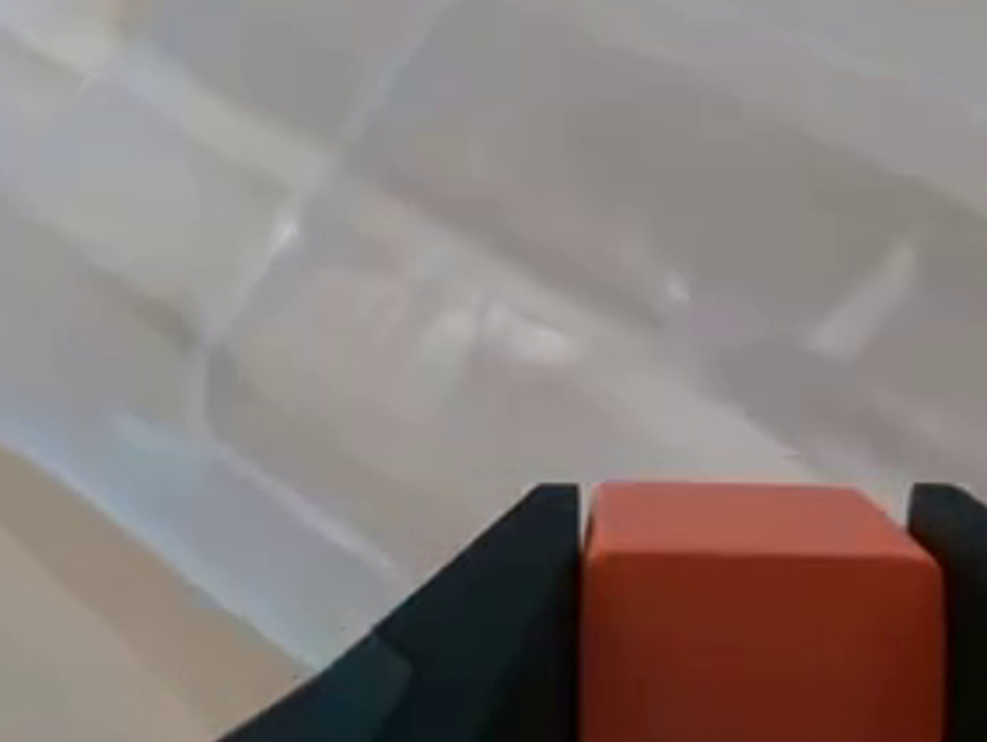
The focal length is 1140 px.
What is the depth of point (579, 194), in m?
0.208
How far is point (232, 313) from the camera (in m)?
0.218
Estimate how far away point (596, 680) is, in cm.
8.7
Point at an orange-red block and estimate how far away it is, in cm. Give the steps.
Position in the image: (761, 596)
Edge pixels: (581, 690), (942, 699)
Span in the image = sqrt((942 - 581)^2 + (699 - 690)^2) = 361 px
Physical span ≈ 2.8 cm
Distance from the camera = focal length * physical span / span in the image = 1140 * 2.8 / 361 = 8.8 cm
